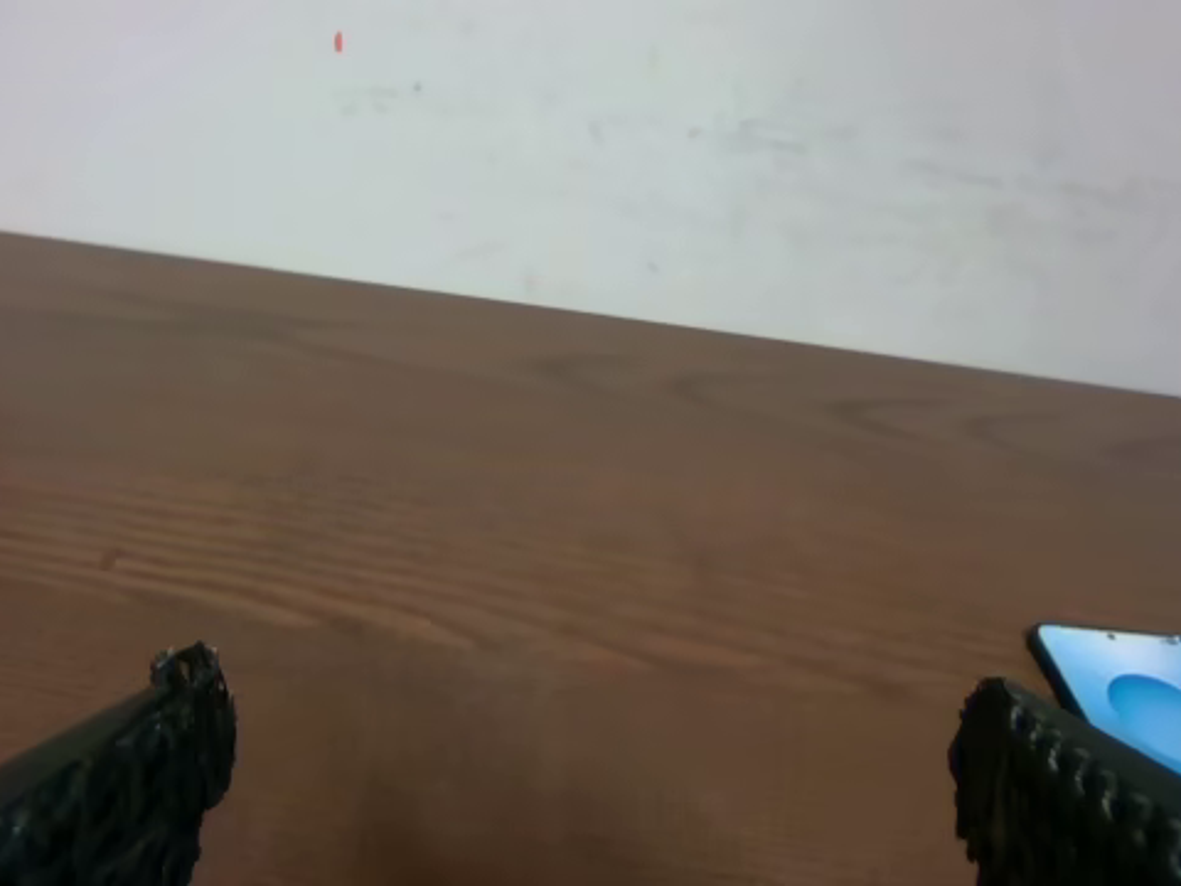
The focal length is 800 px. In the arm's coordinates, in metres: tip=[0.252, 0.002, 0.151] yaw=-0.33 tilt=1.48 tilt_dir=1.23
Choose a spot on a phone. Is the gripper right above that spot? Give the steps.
Phone: pixel (1133, 680)
Spot straight below the gripper: below the image
Error right in the image ≈ 0.253 m
Error up in the image ≈ 0.172 m
Image right, in the arm's axes = (cos(yaw), sin(yaw)) = (cos(-0.33), sin(-0.33)) = (0.946, -0.324)
Image up, in the arm's axes = (-sin(yaw), cos(yaw)) = (0.324, 0.946)
Move = error right × image right + error up × image up = 0.253 × (0.946, -0.324) + 0.172 × (0.324, 0.946) = (0.295, 0.081) m
Target = tip + move = (0.252, 0.002) + (0.295, 0.081) = (0.547, 0.083) m
Length of the move = √(0.295² + 0.081²) = 0.306 m
Lined up (within 0.02 m)? 0.306 ≥ 0.02, so no
